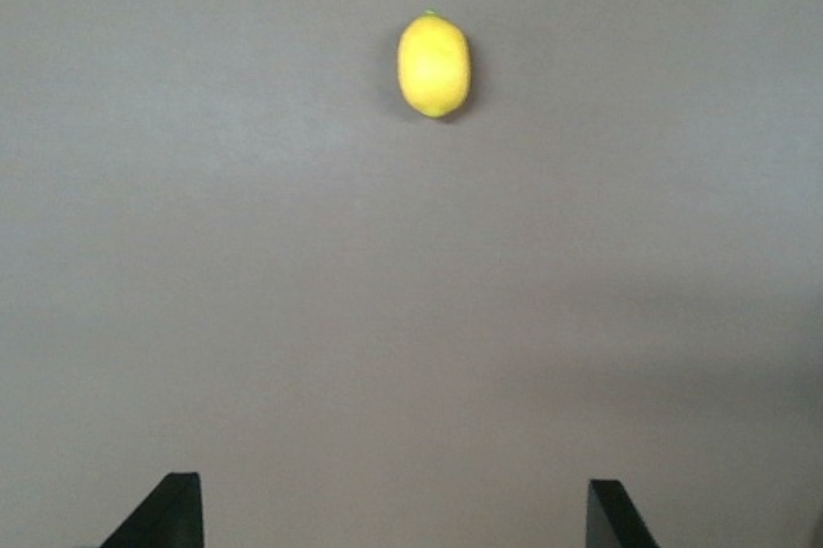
Prompt: I'm teleoperating. How do I nudge the gripper in its own frame to get to the yellow lemon?
[1] right by 0.3 inches, down by 7.6 inches and forward by 16.0 inches
[2] right by 0.3 inches, up by 7.6 inches and forward by 16.0 inches
Response: 2

